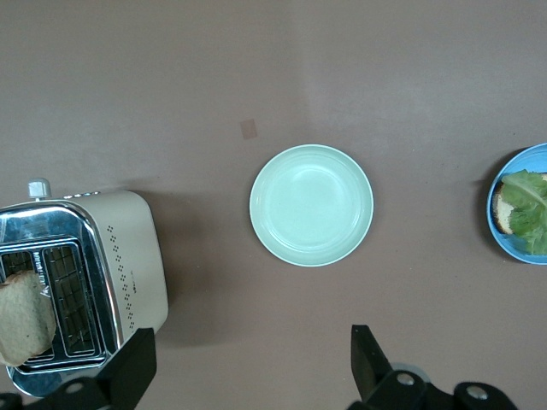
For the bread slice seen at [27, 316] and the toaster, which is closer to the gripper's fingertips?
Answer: the toaster
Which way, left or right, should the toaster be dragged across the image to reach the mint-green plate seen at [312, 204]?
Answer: right
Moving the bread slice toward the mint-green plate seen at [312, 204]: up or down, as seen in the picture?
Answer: up
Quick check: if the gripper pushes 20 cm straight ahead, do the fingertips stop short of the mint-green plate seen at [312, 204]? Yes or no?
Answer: yes
